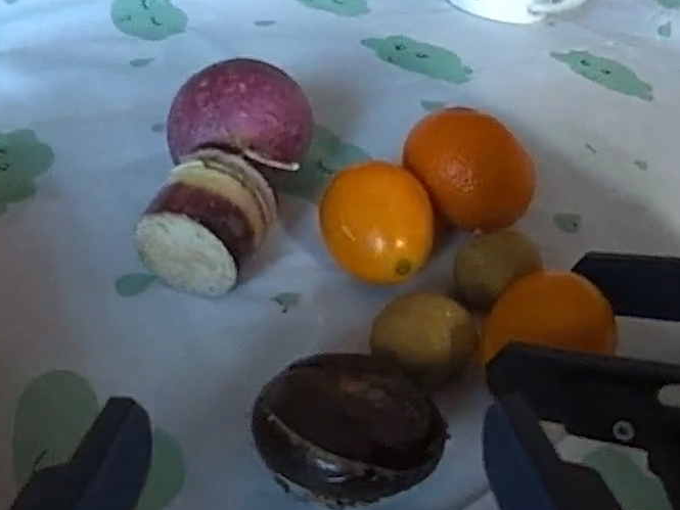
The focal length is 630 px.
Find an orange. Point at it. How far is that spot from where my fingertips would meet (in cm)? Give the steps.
Where the fingertips would meet: pixel (315, 411), depth ≈ 13.1 cm
Orange: pixel (376, 220), depth ≈ 18.2 cm
Ahead = object depth - fingertip depth = 18.2 - 13.1 = 5.1 cm
Right of the fingertips ≈ 1.8 cm
Down from the fingertips ≈ -4.3 cm
Total distance = √(ahead² + right² + down²) = √(5.1² + 1.8² + (-4.3)²) = 6.9 cm
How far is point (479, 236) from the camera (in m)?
0.190
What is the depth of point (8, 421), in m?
0.151
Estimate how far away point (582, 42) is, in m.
0.375
